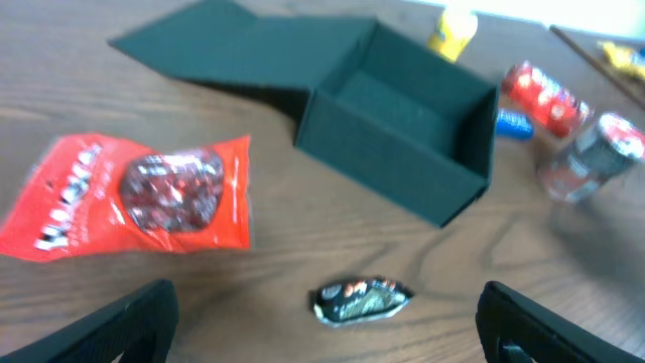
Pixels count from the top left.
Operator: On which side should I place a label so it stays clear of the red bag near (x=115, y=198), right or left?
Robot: right
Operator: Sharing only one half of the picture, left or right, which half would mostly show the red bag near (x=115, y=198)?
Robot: left
